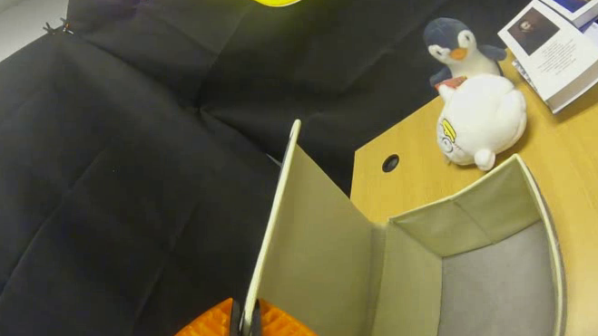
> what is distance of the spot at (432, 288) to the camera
34.6cm.
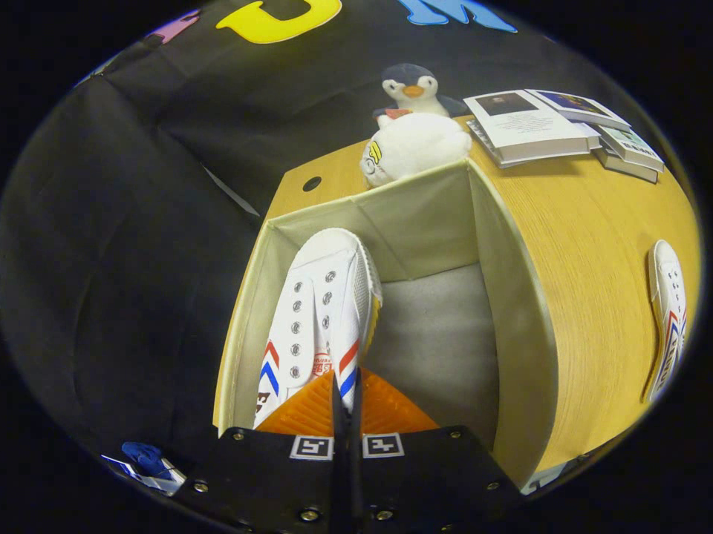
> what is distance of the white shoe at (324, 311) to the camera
14.7cm.
